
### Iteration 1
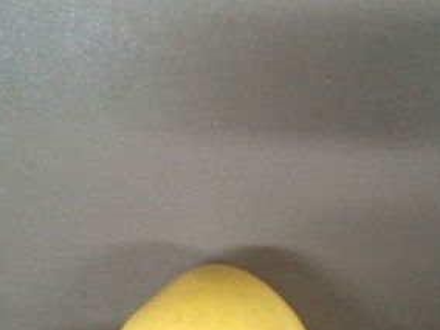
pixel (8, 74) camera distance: 6.6 inches

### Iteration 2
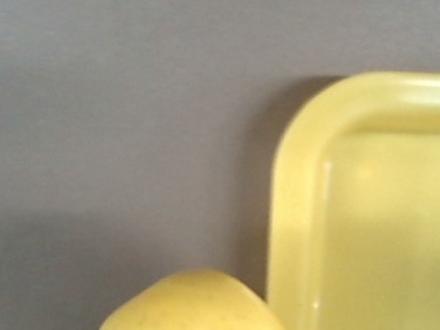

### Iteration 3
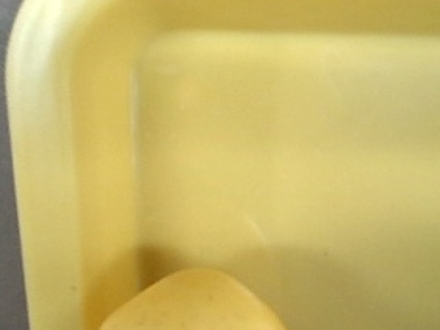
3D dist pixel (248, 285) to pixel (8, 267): 2.9 inches
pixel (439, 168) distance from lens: 6.7 inches
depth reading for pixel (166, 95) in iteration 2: 9.4 inches
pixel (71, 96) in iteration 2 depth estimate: 9.5 inches
